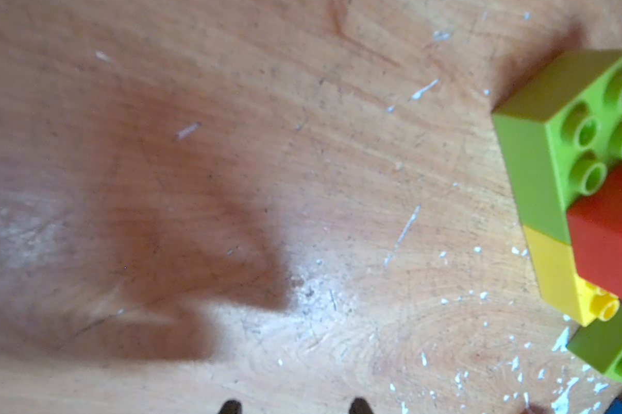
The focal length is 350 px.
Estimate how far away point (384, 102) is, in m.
0.097
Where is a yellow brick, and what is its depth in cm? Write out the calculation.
Pixel: (579, 299)
Endpoints: (526, 240), (599, 319)
Apparent span = √((599 − 526)² + (319 − 240)²) = 108 px
Actual span ≈ 4.2 cm
Distance from the camera = focal length × actual span ÷ apparent span = 350 × 4.2 ÷ 108 = 13.6 cm
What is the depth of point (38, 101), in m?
0.071
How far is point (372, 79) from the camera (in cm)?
9.4
